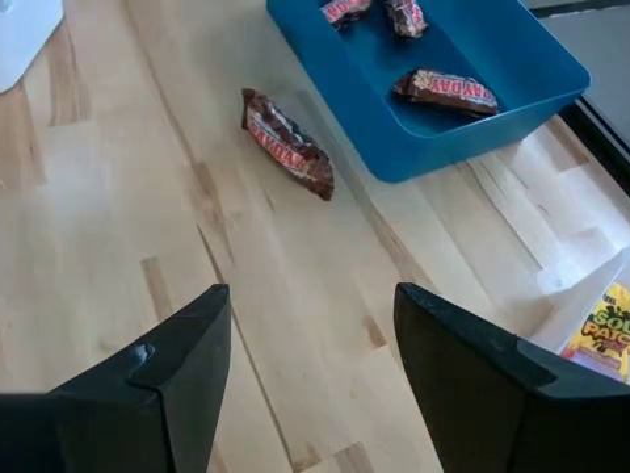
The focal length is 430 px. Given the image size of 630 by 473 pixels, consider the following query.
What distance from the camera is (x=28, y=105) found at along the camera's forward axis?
31.3 cm

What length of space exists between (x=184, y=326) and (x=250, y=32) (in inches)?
15.03

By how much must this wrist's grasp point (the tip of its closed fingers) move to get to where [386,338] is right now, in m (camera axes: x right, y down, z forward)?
(0.044, 0.049, 0.178)

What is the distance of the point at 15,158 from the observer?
29.1 centimetres

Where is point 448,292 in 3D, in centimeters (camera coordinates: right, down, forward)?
(9.4, 4.0, 31.3)

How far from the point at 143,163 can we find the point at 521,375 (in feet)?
0.98

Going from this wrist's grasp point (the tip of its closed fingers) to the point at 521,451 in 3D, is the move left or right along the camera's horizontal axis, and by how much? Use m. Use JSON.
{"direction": "right", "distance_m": 0.028}

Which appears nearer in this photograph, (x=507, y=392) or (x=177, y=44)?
(x=507, y=392)

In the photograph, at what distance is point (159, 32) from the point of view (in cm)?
37.5

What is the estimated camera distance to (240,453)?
0.24 metres

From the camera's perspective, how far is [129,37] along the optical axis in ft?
1.20

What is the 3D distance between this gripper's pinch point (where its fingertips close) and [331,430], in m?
0.17

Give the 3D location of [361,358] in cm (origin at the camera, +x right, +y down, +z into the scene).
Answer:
(2.9, 7.8, 27.8)

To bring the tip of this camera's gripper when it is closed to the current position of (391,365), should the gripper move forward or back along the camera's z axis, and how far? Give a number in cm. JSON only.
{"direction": "forward", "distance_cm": 17.1}

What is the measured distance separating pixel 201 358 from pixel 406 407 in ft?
0.74

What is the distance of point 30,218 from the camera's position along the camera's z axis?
0.897ft

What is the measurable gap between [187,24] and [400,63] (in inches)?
8.06

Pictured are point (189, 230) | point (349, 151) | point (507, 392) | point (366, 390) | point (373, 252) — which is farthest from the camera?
point (349, 151)

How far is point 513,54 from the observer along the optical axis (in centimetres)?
40.2

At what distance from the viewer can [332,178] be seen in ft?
1.04

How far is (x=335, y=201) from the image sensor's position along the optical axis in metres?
0.33

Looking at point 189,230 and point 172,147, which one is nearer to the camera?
point 189,230

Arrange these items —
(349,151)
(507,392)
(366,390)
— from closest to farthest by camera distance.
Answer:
(507,392)
(366,390)
(349,151)

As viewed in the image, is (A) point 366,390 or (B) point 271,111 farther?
(B) point 271,111

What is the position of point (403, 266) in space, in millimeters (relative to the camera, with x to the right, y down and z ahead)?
(63, 21, 315)

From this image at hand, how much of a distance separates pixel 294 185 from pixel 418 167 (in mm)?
94

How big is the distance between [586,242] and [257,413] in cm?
29.2
